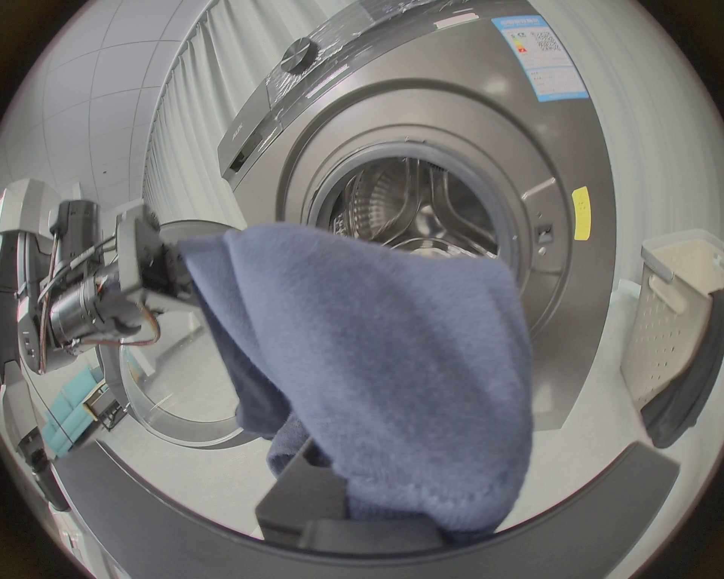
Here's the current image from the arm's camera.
### How far into the scene is the spot at (406, 228), counting from the camera? No need to be exact.
Its depth is about 53 centimeters.

### Depth of the spot at (492, 211) from the viewer? No need to be exact.
Estimated at 19 centimeters.

### So how far away from us is the spot at (401, 235) in this picture? No need to be exact.
It's 56 centimeters away.

### Depth reading at the spot at (358, 132)? No need to be exact.
21 centimeters, roughly.

### Can you tell how far the spot at (426, 190) is from the camera? No need to be exact.
About 45 centimeters from the camera.

### If you measured straight from the spot at (250, 130) to the spot at (426, 190) with a ruler, what would you get? No need to be exact.
41 centimeters

### What's the distance between the spot at (358, 132) and the spot at (492, 211)? No need to be exact.
It's about 19 centimeters.

